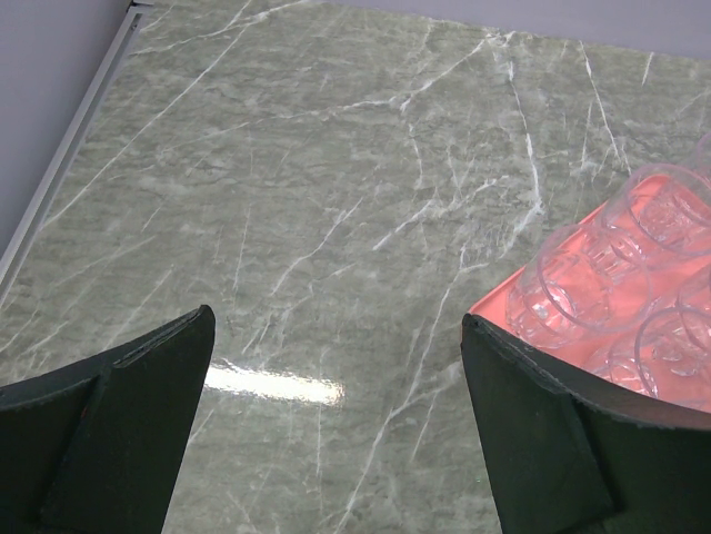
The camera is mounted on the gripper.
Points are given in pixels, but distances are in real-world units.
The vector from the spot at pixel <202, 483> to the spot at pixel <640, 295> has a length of 41 cm.
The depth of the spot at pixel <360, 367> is 36 cm.
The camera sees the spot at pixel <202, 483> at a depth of 32 cm.
